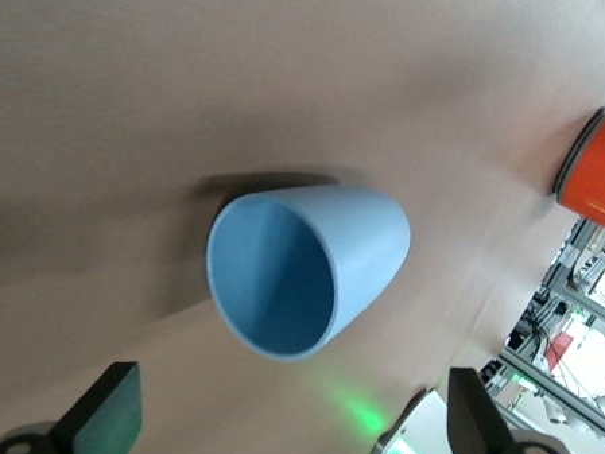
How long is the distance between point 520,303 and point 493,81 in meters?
0.947

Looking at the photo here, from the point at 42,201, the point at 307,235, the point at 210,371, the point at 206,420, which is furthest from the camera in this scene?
the point at 206,420

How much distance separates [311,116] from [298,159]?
25 millimetres

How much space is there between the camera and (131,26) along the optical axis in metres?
0.169

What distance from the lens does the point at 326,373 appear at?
480 millimetres

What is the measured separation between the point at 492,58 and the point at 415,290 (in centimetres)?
25.6

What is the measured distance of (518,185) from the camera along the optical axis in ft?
2.136

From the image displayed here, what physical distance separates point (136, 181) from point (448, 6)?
217 mm

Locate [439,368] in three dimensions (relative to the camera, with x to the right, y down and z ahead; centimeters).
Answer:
(23.3, 23.8, 88.3)

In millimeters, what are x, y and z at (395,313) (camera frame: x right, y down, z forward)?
(96, 89, 541)

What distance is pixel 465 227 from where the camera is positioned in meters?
0.575

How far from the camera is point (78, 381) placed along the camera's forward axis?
0.793 ft

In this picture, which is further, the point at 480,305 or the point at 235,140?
the point at 480,305

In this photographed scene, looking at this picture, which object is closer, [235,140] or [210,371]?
[235,140]

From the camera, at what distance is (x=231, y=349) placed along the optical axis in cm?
32.8

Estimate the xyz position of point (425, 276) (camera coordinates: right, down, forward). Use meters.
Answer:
(0.131, 0.053, 0.556)

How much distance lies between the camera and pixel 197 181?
0.748 feet

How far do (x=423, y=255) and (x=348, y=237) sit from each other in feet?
0.971

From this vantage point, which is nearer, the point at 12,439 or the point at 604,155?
the point at 12,439

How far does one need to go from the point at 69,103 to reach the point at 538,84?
0.475 meters

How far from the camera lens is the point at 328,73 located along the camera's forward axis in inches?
10.08

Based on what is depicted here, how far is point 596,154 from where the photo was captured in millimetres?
759

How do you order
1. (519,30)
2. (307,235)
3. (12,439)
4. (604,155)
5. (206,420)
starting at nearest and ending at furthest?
1. (12,439)
2. (307,235)
3. (206,420)
4. (519,30)
5. (604,155)
